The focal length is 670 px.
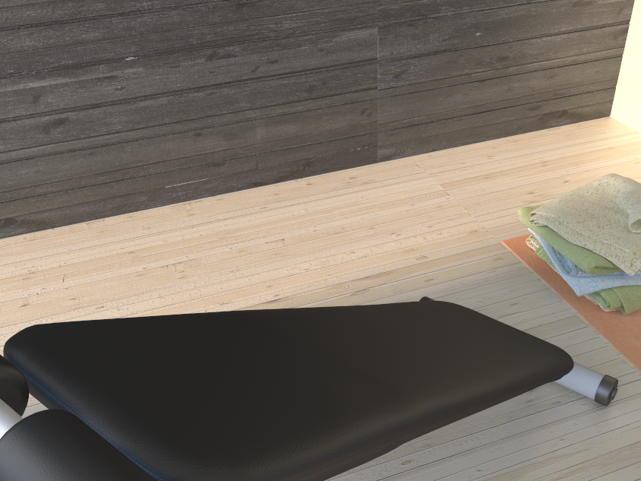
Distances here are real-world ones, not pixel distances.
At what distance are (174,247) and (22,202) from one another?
50cm

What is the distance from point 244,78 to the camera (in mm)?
2157

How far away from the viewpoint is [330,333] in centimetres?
102

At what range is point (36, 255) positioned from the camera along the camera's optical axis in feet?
6.79

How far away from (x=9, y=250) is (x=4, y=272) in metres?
0.12

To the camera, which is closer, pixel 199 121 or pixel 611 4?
pixel 199 121

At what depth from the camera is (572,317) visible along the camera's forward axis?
1719 millimetres

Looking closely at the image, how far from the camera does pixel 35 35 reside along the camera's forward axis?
1896mm

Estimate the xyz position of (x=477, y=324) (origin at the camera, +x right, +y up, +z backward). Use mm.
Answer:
(336, -179, -1431)

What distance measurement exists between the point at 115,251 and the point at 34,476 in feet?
5.43

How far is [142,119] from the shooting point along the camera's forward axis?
2.12m

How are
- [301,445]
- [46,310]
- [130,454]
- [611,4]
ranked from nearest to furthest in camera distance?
[130,454] < [301,445] < [46,310] < [611,4]

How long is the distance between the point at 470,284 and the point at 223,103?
97cm

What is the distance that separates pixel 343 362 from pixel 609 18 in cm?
215

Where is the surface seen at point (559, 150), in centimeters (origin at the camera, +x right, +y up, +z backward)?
(89, 34, -251)

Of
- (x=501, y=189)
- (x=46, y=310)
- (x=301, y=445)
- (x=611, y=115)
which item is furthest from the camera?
(x=611, y=115)

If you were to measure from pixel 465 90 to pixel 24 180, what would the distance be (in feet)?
5.02

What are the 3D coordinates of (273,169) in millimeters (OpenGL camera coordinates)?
(-163, 246, -2361)

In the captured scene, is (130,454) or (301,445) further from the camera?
(301,445)

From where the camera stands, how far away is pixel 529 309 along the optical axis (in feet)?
5.75

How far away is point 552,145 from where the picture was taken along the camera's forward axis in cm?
255

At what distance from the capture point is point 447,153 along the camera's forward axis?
2.53 metres

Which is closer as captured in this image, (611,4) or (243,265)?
(243,265)
